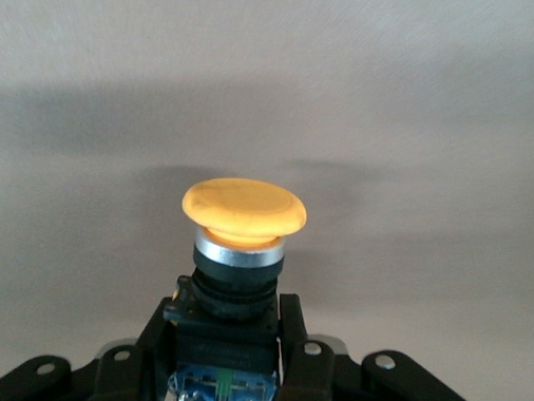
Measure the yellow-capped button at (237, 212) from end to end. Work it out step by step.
True size ≈ 3.8 cm
Endpoints: (183, 208), (305, 217)
Apparent size = √((305 − 183)² + (217 − 208)²) = 122 px
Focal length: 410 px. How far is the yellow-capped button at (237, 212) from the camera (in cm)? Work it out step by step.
Depth = focal length × true size / apparent size = 410 × 3.8 / 122 = 12.8 cm
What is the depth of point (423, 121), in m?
0.182
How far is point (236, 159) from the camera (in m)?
0.191
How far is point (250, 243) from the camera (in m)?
0.124
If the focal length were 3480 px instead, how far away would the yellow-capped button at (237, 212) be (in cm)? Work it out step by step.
Depth = focal length × true size / apparent size = 3480 × 3.8 / 122 = 108.4 cm
